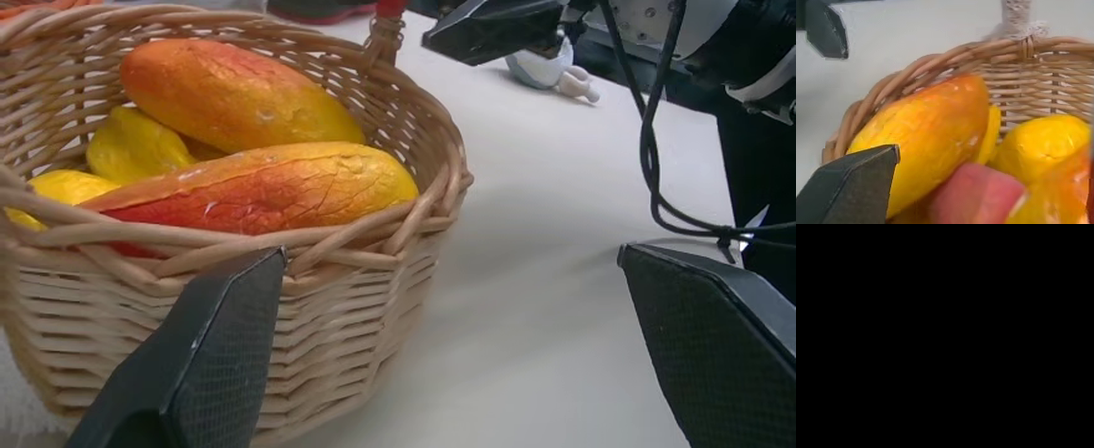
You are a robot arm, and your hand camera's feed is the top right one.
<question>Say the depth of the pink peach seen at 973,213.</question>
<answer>170 mm</answer>
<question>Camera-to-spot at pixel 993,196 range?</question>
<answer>175 mm</answer>
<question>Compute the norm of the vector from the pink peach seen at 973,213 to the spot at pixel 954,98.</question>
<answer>59 mm</answer>
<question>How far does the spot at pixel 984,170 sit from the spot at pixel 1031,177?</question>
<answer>37 mm</answer>
